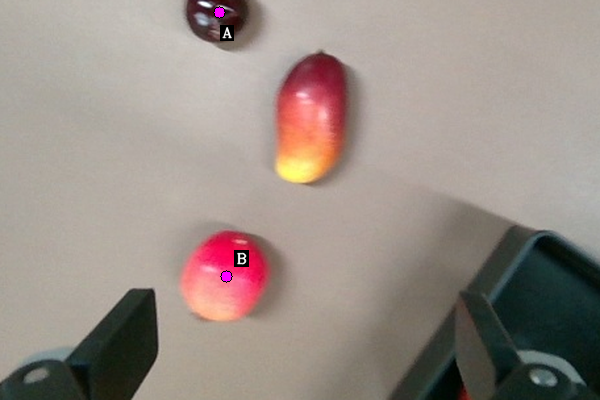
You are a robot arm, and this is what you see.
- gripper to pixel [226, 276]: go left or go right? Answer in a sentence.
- I'm going with left.
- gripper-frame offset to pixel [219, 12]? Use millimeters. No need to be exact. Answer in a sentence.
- The fingertips need to go 102 mm to the left, 140 mm up and 325 mm forward.
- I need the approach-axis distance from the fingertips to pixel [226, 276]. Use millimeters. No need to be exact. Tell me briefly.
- 277 mm ahead.
